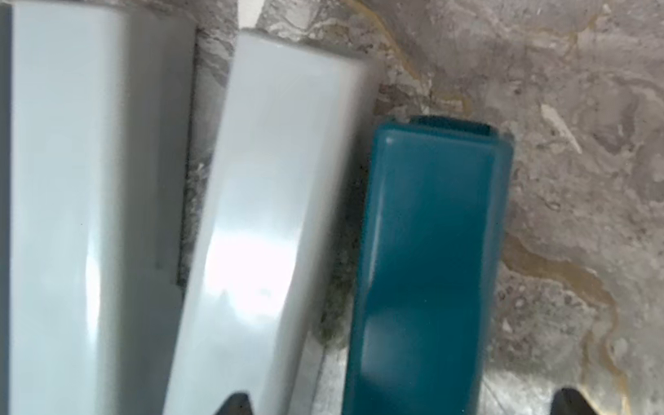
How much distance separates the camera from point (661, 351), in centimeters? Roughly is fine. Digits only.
13

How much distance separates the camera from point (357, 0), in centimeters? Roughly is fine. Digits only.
13

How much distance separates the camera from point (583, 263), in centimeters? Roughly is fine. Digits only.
13

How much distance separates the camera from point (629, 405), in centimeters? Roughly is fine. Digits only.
13

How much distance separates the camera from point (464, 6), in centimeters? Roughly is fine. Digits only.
13

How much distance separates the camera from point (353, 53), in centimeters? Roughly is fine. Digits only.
14

